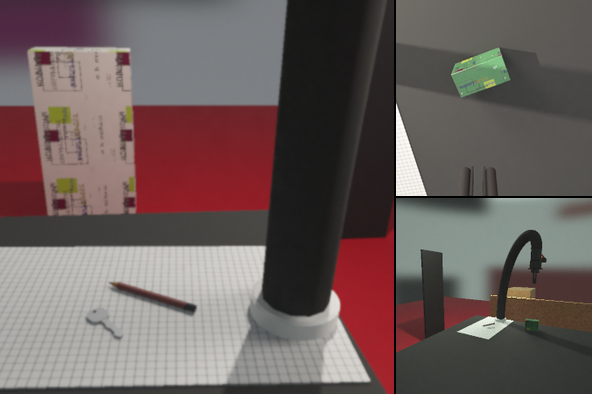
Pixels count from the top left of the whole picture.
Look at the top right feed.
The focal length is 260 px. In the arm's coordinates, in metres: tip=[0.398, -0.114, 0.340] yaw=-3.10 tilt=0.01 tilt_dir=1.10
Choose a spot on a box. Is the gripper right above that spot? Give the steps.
Box: pixel (480, 73)
Where the gripper would land: (480, 74)
Error right in the image ≈ 0.001 m
Error up in the image ≈ 0.002 m
Image right, in the arm's axes = (cos(yaw), sin(yaw)) = (cos(-3.10), sin(-3.10)) = (-0.999, -0.042)
Image up, in the arm's axes = (-sin(yaw), cos(yaw)) = (0.042, -0.999)
Move = error right × image right + error up × image up = 0.001 × (-0.999, -0.042) + 0.002 × (0.042, -0.999) = (-0.001, -0.002) m
Goal = tip + move = (0.398, -0.114) + (-0.001, -0.002) = (0.397, -0.116) m
Length of the move = √((-0.001)² + (-0.002)²) = 0.002 m
Lined up (within 0.02 m)? 0.002 < 0.02, so yes
